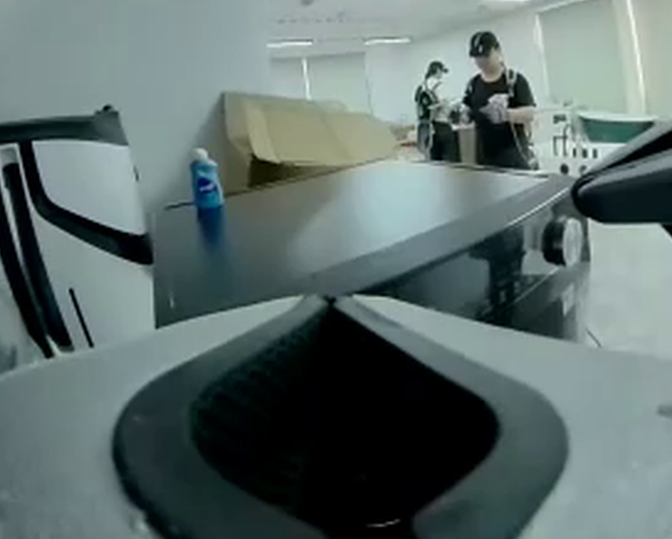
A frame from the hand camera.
depth from camera for the spot at (35, 186)
I need it in cm. Tell me briefly.
Answer: Close to 85.4 centimeters.
What depth does the camera see the spot at (403, 191) at, in cm? Answer in a sentence.
Answer: It's roughly 63.2 centimeters from the lens.
Depth to the spot at (80, 28), please. I need it in cm. Tell me briefly.
Answer: Roughly 108.4 centimeters.
what is distance of the spot at (403, 258) to the camera
I need it in cm. Tell me briefly.
Answer: Roughly 38.8 centimeters from the viewpoint.
